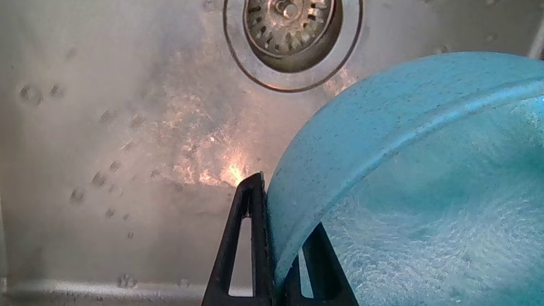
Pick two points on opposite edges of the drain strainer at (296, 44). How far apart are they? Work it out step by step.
True size ≈ 11.0 cm
Opposite edges: (228, 44), (353, 44)
Size in the image = 353 - 228 = 125 px
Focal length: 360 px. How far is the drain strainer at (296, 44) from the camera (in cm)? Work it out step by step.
Distance = focal length · true size / size in the image = 360 · 11.0 / 125 = 31.7 cm
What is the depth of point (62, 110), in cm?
29.5
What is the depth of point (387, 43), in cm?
32.1
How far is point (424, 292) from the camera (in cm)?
18.0
